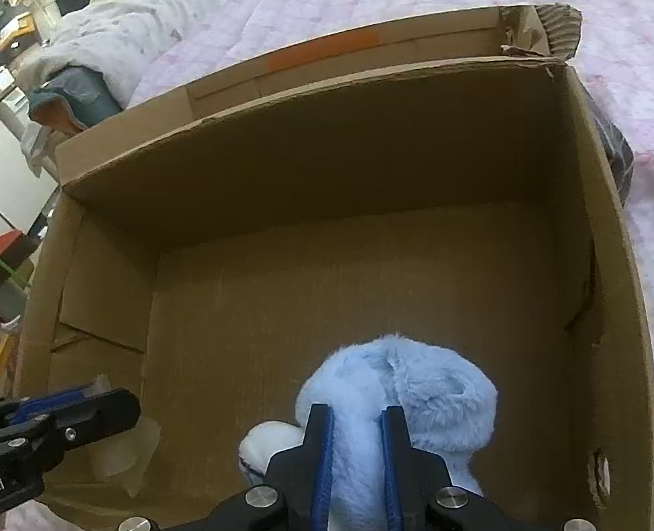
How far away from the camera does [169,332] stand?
0.28 m

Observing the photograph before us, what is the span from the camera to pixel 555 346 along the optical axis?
181 mm

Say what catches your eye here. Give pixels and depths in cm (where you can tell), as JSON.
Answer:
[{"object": "blue plush toy", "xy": [404, 387], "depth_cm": 12.2}, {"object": "pale scrap", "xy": [127, 446]}]

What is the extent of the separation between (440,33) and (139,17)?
54.3cm

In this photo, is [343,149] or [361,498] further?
[343,149]

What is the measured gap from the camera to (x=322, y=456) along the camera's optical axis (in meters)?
0.09

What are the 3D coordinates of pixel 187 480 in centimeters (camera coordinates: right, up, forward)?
(-8.8, -12.8, 21.7)

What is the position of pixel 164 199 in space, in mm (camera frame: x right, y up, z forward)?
(-100, 42, 239)

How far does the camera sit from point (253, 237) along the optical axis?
0.28 meters

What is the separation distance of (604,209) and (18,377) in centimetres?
28.4

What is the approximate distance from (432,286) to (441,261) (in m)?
0.02

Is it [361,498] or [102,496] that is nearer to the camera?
[361,498]

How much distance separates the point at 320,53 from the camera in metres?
0.32

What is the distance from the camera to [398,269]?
0.759 feet

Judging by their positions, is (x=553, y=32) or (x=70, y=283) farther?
(x=70, y=283)

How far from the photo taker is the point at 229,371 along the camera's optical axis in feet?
0.80

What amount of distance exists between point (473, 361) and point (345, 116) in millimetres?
133

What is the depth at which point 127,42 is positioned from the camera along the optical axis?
0.51 metres
